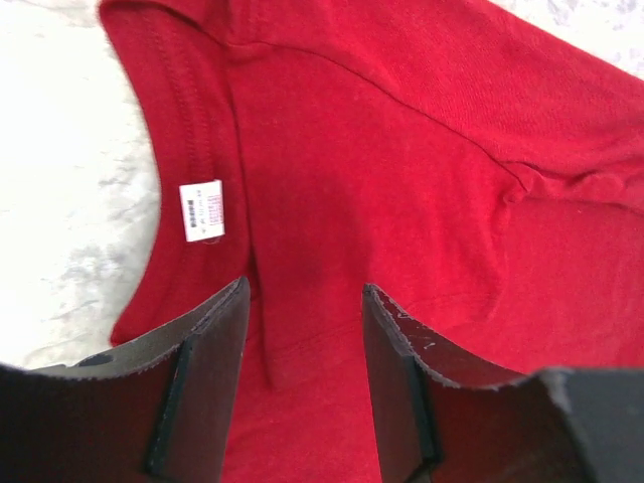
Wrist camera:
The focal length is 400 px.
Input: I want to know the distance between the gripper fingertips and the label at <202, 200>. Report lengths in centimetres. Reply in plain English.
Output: The distance separating the label at <202, 200> from the fingertips is 7.0cm.
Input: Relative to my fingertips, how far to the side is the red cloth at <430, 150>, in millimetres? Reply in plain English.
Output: The lateral move that lines the hand up with the red cloth at <430, 150> is 72mm right.
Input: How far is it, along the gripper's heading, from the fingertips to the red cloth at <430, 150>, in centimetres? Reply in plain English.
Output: Measured along the approach axis, the fingertips are short of the red cloth at <430, 150> by 12.0cm.
